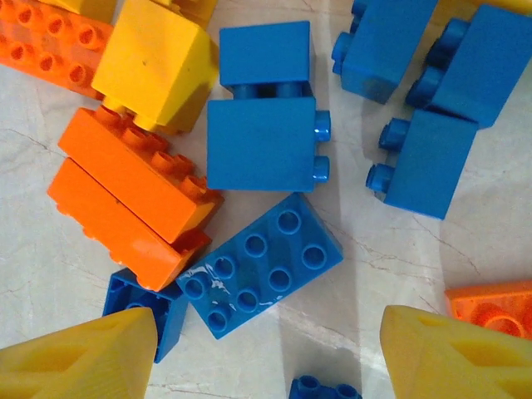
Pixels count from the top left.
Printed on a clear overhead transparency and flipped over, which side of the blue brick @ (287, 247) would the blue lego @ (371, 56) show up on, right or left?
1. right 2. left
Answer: 2. left
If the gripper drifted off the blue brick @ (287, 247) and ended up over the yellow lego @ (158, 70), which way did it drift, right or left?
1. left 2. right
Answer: 1. left
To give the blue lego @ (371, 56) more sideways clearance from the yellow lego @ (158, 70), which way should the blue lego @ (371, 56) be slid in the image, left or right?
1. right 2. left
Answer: 1. right
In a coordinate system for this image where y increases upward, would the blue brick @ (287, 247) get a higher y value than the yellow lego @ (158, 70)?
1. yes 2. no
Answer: 2. no
